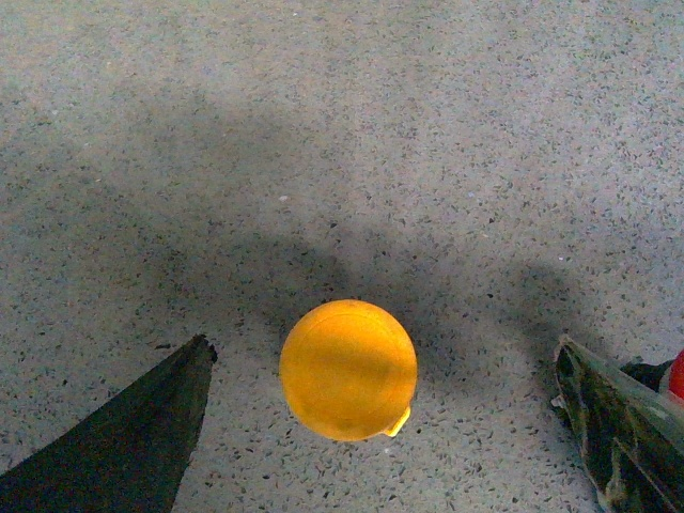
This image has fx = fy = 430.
Operator: Given the yellow button near (347, 369) and the spot at (179, 332), return the one farther from the camera.
Robot: spot at (179, 332)
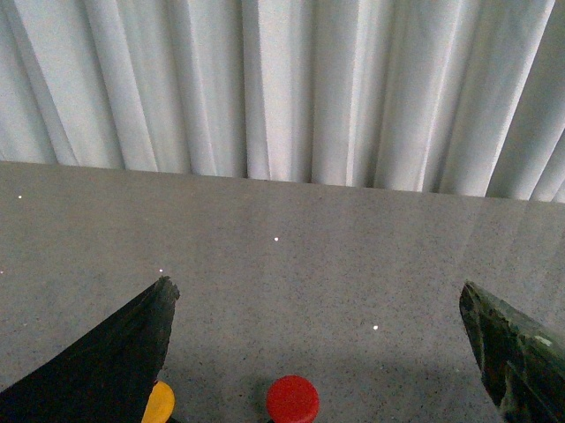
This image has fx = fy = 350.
Operator: Given the round red cap near (293, 398) and the speckled grey-brown stone-like table near (282, 264), return the one farther from the camera.
Robot: speckled grey-brown stone-like table
